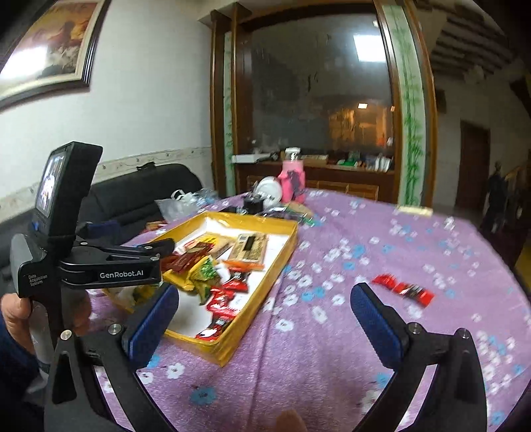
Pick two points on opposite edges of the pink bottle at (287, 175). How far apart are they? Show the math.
Real size ≈ 8.8 cm
Edge pixels: (278, 175), (305, 175)
Apparent size = 305 - 278 = 27 px
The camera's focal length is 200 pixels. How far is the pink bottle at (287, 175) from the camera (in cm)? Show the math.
Depth = focal length · real size / apparent size = 200 · 8.8 / 27 = 65.2 cm
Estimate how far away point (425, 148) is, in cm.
99.5
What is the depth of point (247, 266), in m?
0.321
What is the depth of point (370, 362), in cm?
15.3
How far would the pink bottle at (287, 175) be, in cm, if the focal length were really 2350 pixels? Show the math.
Depth = focal length · real size / apparent size = 2350 · 8.8 / 27 = 765.9 cm
